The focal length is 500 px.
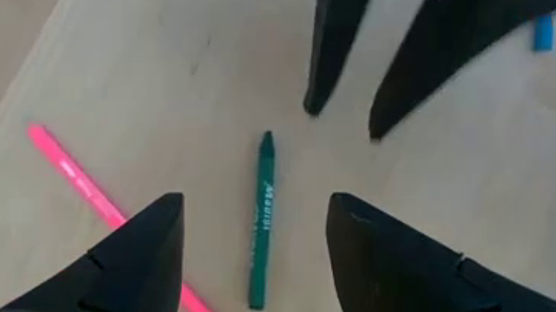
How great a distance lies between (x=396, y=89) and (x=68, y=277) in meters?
0.13

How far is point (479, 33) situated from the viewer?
15.6 cm

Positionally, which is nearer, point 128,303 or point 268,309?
point 128,303

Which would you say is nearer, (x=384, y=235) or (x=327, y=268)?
(x=384, y=235)

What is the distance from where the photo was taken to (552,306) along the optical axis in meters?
0.07

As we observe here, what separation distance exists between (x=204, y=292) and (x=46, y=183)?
9.3 centimetres

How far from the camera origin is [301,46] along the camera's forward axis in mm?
256

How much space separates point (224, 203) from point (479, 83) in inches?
5.93

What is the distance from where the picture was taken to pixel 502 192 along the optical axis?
0.28 m

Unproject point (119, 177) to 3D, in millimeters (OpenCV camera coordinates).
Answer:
(-77, 11, 235)

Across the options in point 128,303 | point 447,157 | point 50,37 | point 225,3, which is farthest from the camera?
point 447,157

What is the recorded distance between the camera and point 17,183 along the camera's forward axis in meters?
0.22

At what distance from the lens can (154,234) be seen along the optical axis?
0.08 metres

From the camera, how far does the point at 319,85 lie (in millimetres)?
168

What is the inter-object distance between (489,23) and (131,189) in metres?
0.17

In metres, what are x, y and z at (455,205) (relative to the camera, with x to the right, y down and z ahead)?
(0.092, 0.026, 0.278)

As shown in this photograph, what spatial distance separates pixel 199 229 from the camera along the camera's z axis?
0.806 feet
